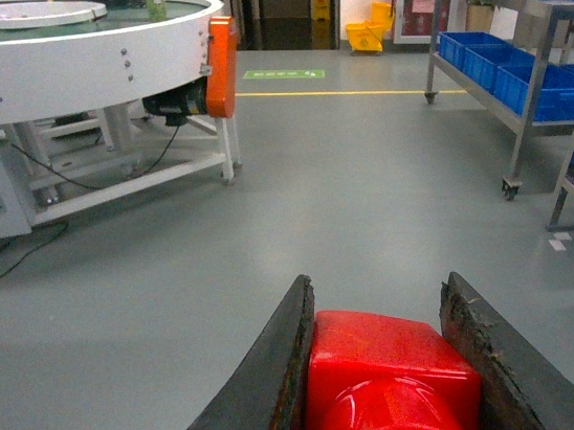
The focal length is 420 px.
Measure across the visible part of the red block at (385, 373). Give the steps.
True span ≈ 2.9 cm
Opposite edges: (309, 373), (476, 373)
Span in the image = 476 − 309 = 167 px
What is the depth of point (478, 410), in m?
0.07
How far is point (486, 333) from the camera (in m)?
0.07
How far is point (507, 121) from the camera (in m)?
2.05
